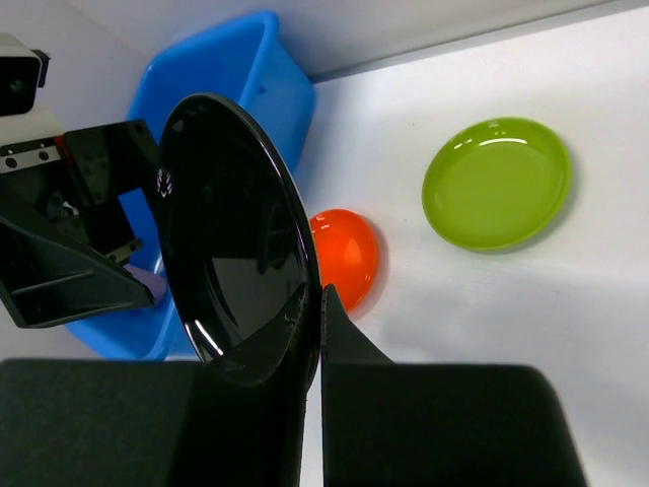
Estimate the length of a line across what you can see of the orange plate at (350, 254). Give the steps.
True size ≈ 13.1 cm
Edges: (340, 209), (360, 306)
Size in pixels = √((360 - 340)² + (306 - 209)²) = 99 px
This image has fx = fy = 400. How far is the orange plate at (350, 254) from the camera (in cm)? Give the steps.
Depth = focal length · true size / size in pixels = 400 · 13.1 / 99 = 52.9 cm
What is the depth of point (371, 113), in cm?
57.0
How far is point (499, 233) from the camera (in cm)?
40.1
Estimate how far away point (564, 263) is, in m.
0.365
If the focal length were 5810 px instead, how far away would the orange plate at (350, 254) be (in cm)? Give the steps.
Depth = focal length · true size / size in pixels = 5810 · 13.1 / 99 = 768.8 cm
